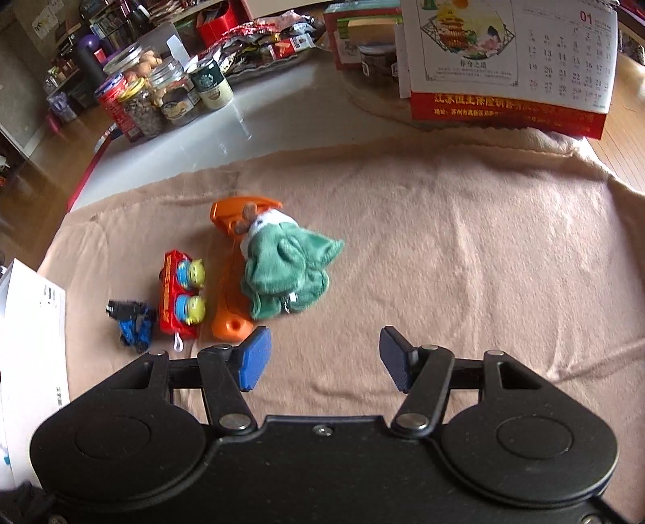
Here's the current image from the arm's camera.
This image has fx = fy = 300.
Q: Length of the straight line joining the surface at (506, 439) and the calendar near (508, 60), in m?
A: around 0.303 m
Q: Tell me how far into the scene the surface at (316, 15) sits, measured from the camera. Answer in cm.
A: around 142.7 cm
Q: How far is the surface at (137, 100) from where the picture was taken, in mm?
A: around 424 mm
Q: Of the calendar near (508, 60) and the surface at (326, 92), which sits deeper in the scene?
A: the surface at (326, 92)
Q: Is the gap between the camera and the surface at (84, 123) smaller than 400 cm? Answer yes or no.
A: yes
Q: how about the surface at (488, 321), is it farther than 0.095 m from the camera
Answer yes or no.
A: yes
